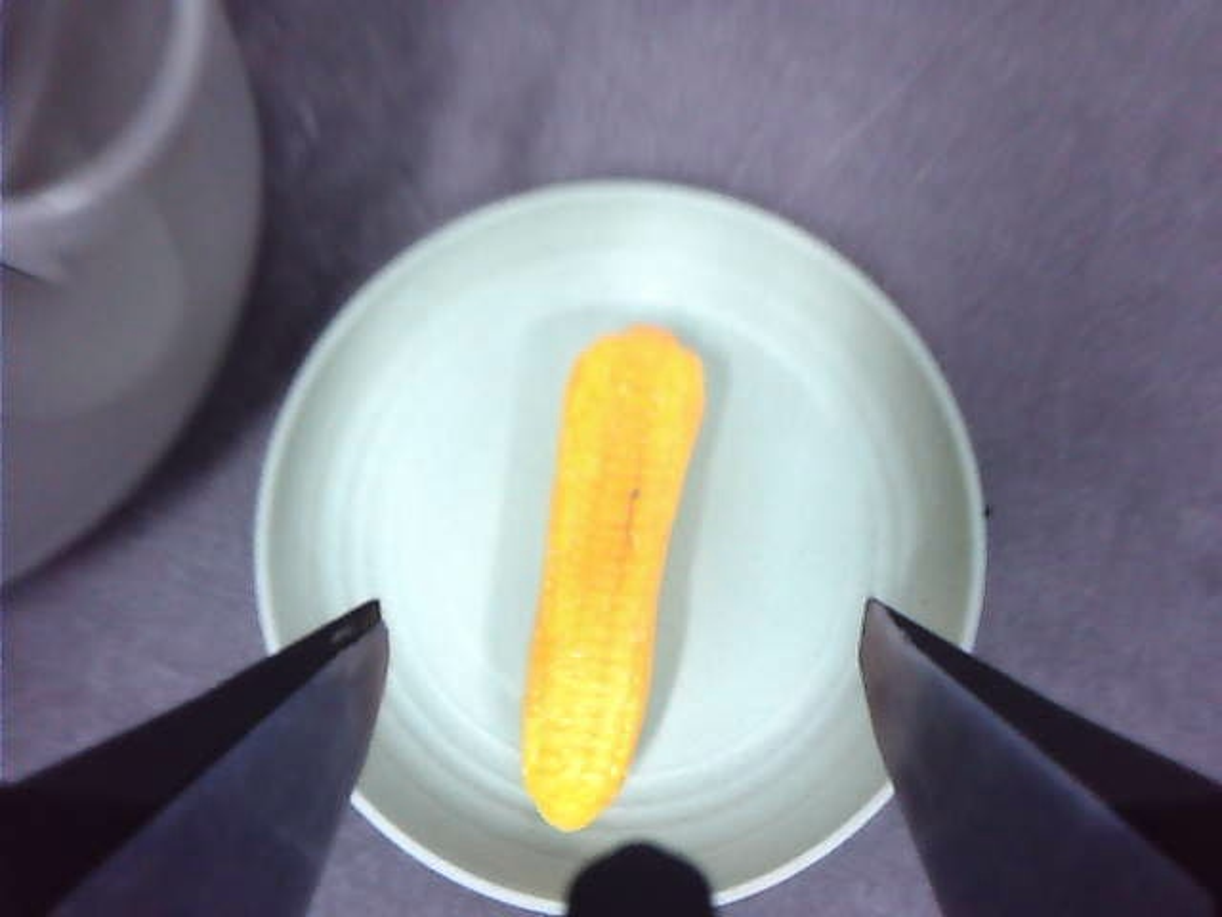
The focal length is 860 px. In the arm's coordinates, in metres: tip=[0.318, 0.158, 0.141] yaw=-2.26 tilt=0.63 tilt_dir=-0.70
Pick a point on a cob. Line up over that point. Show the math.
Cob: at (613, 574)
Where the gripper would land: (619, 646)
Error right in the image ≈ -0.002 m
Error up in the image ≈ 0.018 m
Image right, in the arm's axes = (cos(yaw), sin(yaw)) = (cos(-2.26), sin(-2.26)) = (-0.636, -0.772)
Image up, in the arm's axes = (-sin(yaw), cos(yaw)) = (0.772, -0.636)
Move = error right * image right + error up * image up = -0.002 * (-0.636, -0.772) + 0.018 * (0.772, -0.636) = (0.015, -0.010) m
New position = tip + move = (0.318, 0.158) + (0.015, -0.010) = (0.333, 0.148) m
Distance to move = sqrt(0.015^2 + (-0.010)^2) = 0.018 m
Lined up before moving (within 0.02 m)? 0.018 < 0.02, so yes
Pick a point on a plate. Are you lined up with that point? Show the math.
Plate: at (841, 402)
Where the gripper would land: (619, 646)
Error right in the image ≈ 0.066 m
Error up in the image ≈ 0.074 m
Image right, in the arm's axes = (cos(yaw), sin(yaw)) = (cos(-2.26), sin(-2.26)) = (-0.636, -0.772)
Image up, in the arm's axes = (-sin(yaw), cos(yaw)) = (0.772, -0.636)
Move = error right * image right + error up * image up = 0.066 * (-0.636, -0.772) + 0.074 * (0.772, -0.636) = (0.015, -0.098) m
New position = tip + move = (0.318, 0.158) + (0.015, -0.098) = (0.333, 0.060) m
Distance to move = sqrt(0.015^2 + (-0.098)^2) = 0.099 m
Lined up (within 0.02 m)? 0.099 >= 0.02, so no
